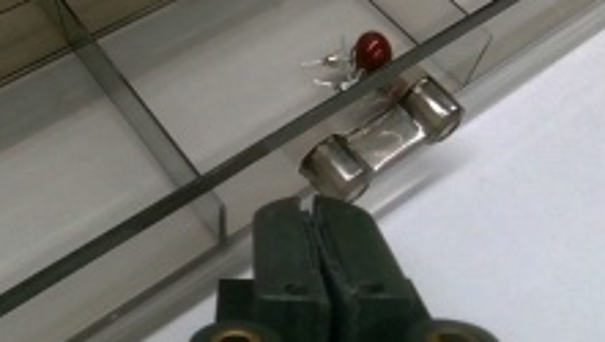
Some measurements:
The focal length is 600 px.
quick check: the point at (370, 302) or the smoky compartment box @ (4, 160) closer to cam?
point at (370, 302)
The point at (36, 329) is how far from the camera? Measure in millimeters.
95
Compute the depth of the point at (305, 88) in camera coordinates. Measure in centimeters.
15
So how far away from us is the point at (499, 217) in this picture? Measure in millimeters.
133
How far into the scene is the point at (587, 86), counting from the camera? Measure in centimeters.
16
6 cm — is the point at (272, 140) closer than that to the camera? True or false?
false
